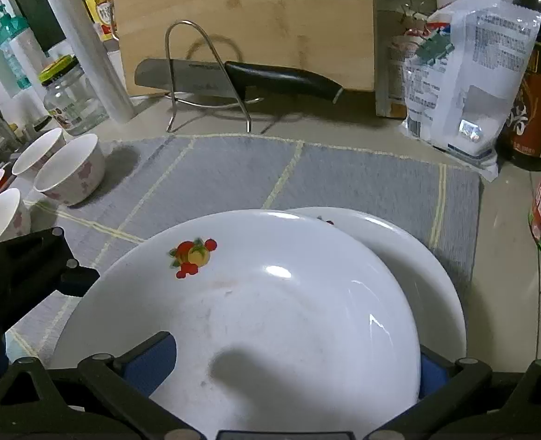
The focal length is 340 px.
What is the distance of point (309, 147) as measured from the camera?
0.344 meters

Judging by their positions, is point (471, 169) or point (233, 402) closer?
point (233, 402)

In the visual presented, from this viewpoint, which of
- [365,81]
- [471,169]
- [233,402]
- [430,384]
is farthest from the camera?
[365,81]

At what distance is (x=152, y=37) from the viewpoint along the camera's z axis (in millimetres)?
388

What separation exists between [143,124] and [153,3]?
0.197 metres

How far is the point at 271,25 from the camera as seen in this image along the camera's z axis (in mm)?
316

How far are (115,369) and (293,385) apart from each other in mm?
77

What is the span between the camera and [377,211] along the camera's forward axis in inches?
10.45

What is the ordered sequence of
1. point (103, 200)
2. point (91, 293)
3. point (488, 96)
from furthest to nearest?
1. point (103, 200)
2. point (488, 96)
3. point (91, 293)

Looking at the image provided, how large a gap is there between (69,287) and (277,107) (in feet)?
1.084

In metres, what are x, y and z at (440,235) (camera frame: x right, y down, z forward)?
(0.125, 0.010, 0.234)

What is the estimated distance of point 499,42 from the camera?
19.6cm

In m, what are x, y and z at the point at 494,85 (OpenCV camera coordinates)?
(0.173, -0.112, 0.217)

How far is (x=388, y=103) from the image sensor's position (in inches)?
13.26

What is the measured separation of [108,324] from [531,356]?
9.82 inches

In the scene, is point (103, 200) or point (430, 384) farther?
point (103, 200)

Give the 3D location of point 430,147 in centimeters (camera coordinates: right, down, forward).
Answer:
(15.3, -7.3, 30.5)

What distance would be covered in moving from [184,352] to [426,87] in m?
0.282

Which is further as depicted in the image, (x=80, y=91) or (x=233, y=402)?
(x=80, y=91)

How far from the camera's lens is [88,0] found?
17.81 inches

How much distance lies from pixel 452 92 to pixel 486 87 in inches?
1.30

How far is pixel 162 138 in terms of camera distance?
1.459 ft

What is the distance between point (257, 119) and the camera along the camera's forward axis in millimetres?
414
